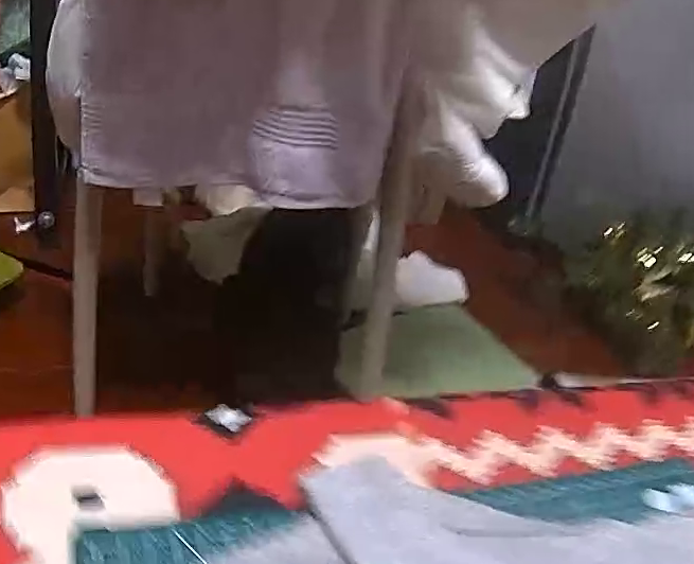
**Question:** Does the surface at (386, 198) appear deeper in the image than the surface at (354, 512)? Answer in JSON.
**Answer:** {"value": true}

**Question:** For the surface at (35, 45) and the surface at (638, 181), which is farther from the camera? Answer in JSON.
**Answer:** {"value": "surface at (638, 181)"}

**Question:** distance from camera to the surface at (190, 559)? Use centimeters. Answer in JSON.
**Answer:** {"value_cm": 27.6}

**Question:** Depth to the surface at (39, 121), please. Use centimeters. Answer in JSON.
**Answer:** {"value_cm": 130.6}

